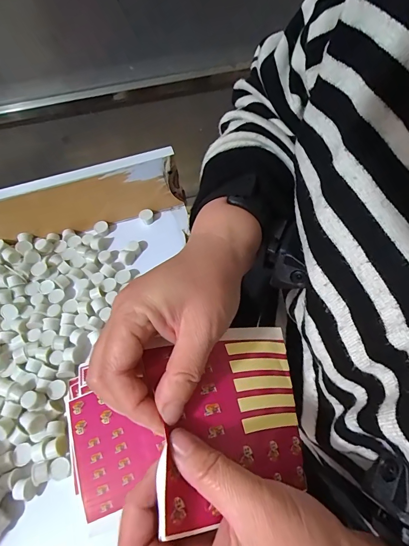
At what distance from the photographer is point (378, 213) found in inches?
6.99

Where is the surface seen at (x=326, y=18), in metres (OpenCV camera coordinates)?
(0.075, -0.155, 0.203)

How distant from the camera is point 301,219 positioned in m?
0.223

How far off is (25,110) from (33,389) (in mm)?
701

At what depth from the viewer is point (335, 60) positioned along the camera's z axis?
0.185m

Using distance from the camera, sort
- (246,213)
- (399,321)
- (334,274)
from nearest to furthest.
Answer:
(399,321) → (334,274) → (246,213)

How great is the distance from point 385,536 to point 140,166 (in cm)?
35.4

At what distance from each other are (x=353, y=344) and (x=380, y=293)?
0.105 feet

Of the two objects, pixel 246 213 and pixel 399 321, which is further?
pixel 246 213

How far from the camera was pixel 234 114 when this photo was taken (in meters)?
0.289

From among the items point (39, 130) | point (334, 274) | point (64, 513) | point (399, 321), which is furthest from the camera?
point (39, 130)

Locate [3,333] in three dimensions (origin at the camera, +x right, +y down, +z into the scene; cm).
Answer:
(-20.5, 6.1, 33.9)

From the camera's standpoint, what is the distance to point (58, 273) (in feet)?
1.236

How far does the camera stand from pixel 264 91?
0.274m

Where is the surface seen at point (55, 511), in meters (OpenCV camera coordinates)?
(-0.164, 0.263, 0.368)

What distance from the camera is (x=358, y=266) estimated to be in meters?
0.186

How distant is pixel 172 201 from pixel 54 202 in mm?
135

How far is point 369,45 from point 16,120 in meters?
0.830

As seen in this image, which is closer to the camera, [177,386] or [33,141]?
[177,386]

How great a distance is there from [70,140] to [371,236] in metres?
0.887

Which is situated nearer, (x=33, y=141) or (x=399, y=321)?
(x=399, y=321)

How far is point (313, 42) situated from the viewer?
0.700ft

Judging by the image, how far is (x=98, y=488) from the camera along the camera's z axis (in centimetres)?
26.3
